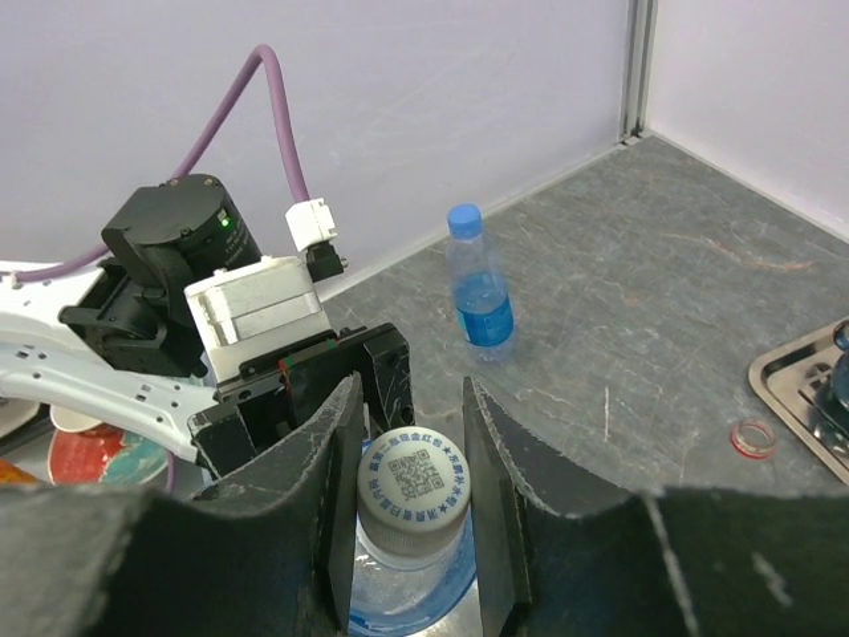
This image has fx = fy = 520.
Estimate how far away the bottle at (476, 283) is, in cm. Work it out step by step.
Actual size ~ 5.6 cm
Opposite edges: (452, 288), (503, 278)
Size in pixels = sqrt((503 - 452)**2 + (288 - 278)**2) = 52 px
Depth = focal length * actual size / size in pixels = 520 * 5.6 / 52 = 56.0 cm
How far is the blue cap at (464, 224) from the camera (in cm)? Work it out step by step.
Actual size ~ 3.4 cm
Opposite edges: (464, 203), (464, 238)
Size in pixels = 238 - 203 = 35 px
Depth = focal length * actual size / size in pixels = 520 * 3.4 / 35 = 50.5 cm
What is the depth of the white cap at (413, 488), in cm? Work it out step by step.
Actual size ~ 2.8 cm
Opposite edges: (413, 426), (413, 556)
Size in pixels = 556 - 426 = 130 px
Depth = focal length * actual size / size in pixels = 520 * 2.8 / 130 = 11.2 cm
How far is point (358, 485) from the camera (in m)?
0.106
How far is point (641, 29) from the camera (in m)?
0.788
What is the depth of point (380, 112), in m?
0.714
